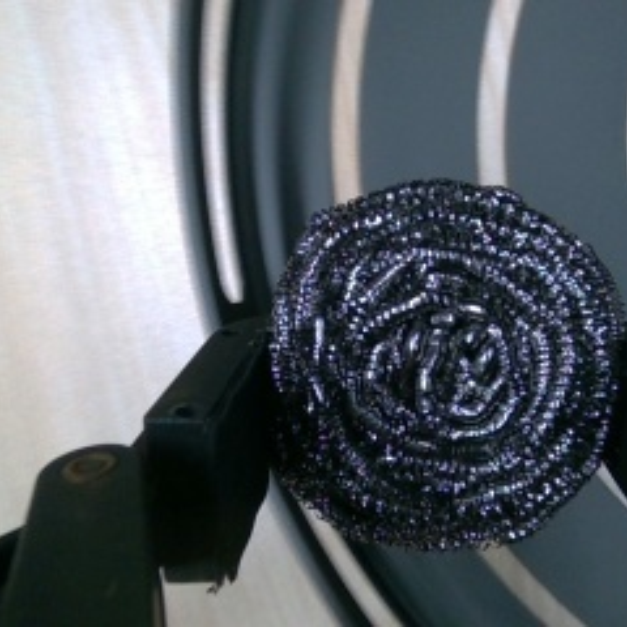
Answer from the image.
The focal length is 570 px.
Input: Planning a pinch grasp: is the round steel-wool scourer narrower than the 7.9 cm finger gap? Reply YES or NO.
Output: YES
